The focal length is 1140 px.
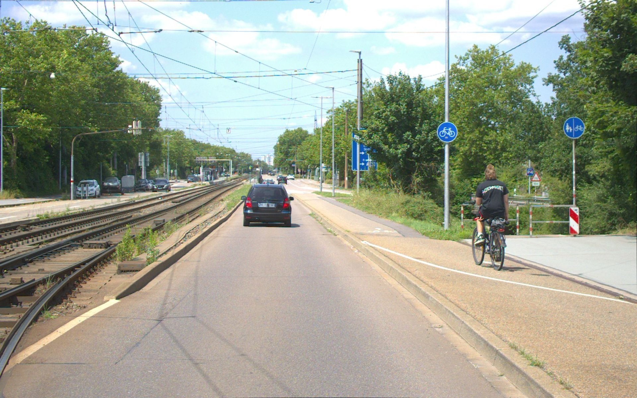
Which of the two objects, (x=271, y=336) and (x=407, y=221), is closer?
(x=271, y=336)

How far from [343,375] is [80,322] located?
379 centimetres

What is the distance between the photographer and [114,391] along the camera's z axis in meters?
8.10

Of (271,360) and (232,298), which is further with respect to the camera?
(232,298)

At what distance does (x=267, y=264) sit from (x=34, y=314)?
9.22 meters

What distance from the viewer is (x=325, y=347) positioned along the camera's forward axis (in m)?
10.5

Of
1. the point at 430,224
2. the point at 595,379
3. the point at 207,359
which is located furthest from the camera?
the point at 430,224

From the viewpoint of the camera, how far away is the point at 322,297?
50.6 feet

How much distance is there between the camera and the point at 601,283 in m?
17.5

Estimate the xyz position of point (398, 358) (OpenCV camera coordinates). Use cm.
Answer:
(71, 141, 987)

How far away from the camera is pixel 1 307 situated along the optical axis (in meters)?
13.8

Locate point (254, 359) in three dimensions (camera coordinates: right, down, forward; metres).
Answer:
(-0.53, 1.39, 9.62)

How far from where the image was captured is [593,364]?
29.4 ft

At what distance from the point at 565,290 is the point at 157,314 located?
19.8 feet

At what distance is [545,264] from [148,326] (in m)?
11.6

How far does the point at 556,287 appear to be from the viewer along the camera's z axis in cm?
1638

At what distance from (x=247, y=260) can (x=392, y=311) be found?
8984 mm

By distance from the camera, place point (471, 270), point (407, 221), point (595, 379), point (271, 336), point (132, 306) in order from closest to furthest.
point (595, 379) < point (271, 336) < point (132, 306) < point (471, 270) < point (407, 221)

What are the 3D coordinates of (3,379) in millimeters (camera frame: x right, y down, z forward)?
(-2324, 1365, 8438)

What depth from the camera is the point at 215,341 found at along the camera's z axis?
10.8 metres

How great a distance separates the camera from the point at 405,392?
327 inches

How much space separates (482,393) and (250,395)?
5.52ft

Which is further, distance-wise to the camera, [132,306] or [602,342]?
[132,306]
